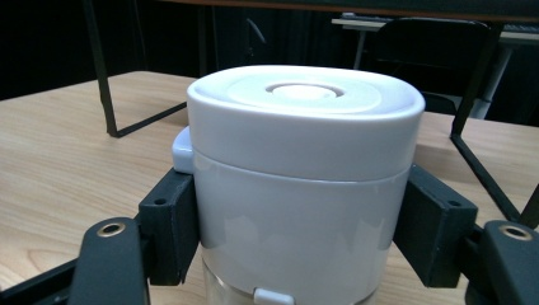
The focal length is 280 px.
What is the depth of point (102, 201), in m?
0.237
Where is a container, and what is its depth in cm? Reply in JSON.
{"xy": [305, 184], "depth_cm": 6.0}
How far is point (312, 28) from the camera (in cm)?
163.4
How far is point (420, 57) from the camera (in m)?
1.006
